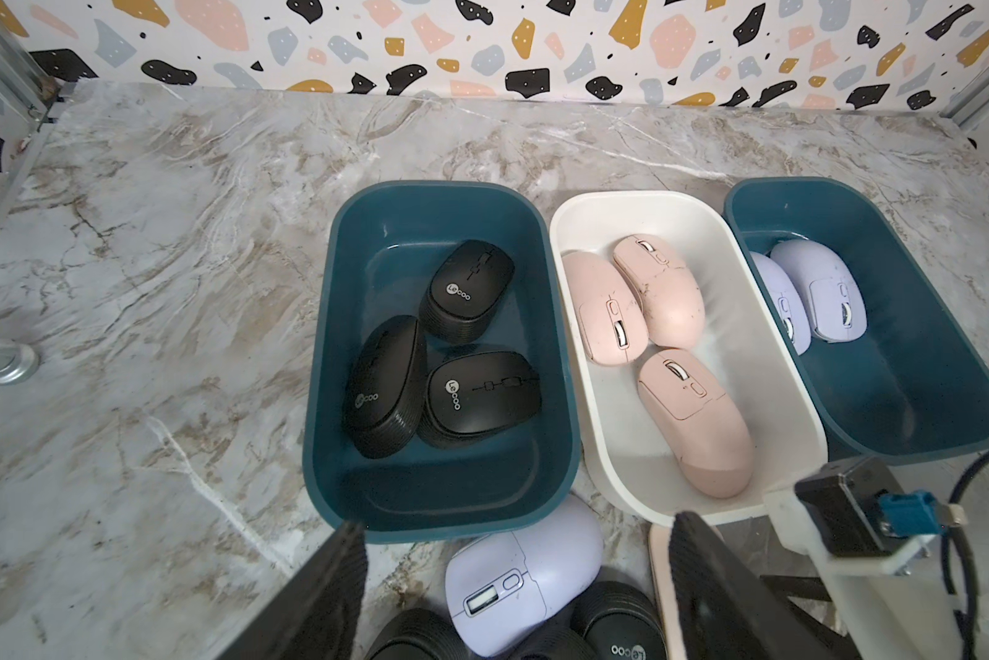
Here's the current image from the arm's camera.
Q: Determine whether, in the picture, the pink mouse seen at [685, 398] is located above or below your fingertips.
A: above
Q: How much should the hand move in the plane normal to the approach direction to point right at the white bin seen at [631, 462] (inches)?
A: 4 right / 6 down
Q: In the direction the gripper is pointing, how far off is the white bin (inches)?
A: 7
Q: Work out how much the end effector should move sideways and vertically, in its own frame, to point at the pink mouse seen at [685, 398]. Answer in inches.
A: 5 right / 4 down
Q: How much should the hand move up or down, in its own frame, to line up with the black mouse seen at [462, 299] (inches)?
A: 2 down
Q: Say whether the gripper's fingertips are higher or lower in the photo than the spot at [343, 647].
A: higher
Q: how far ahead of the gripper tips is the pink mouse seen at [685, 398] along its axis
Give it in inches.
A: 7
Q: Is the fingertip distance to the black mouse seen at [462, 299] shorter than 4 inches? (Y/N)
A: N
